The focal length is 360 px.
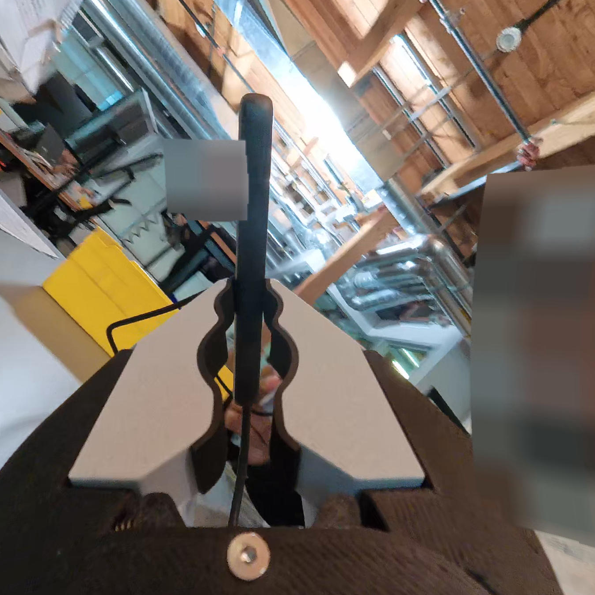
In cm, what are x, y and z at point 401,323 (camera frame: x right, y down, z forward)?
(126.0, 34.7, 468.5)

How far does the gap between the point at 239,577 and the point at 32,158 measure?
411.9cm

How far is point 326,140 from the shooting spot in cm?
303.8

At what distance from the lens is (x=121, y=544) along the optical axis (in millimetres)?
47

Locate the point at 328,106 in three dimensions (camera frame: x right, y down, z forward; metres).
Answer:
(0.201, -1.416, 2.788)

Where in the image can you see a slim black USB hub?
[254, 211]

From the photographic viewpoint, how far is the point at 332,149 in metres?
3.052

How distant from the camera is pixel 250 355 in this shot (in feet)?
0.456

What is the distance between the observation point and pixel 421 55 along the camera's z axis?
2996mm

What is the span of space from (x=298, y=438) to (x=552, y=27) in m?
3.094

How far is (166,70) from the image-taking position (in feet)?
15.885

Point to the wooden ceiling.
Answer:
(473, 4)

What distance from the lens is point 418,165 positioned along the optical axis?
366.6cm

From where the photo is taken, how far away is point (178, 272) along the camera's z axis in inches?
73.15
